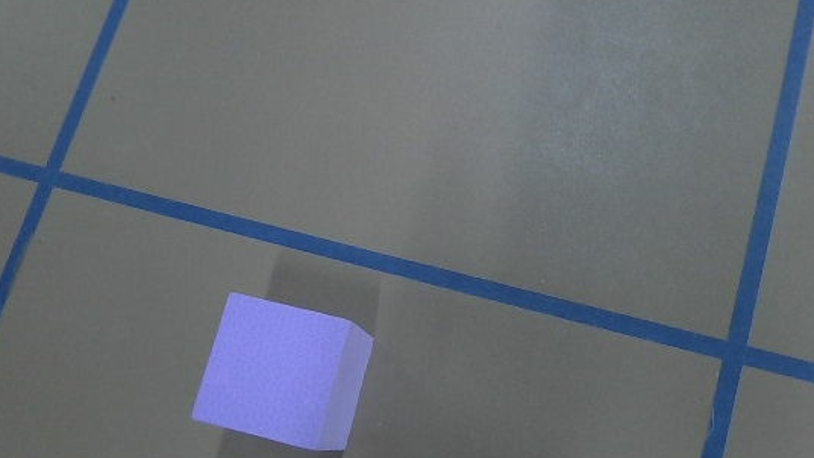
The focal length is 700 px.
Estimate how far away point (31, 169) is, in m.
0.42
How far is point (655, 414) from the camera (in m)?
0.36
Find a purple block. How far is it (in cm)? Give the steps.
Position in the image: (284, 372)
Edge pixels: (211, 354), (358, 393)
Size in the image = √((358 − 211)² + (393 − 354)²) = 152 px
Physical size ≈ 7.5 cm
Distance from the camera = focal length × physical size ÷ size in the image = 700 × 7.5 ÷ 152 = 34.5 cm
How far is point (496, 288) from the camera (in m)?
0.38
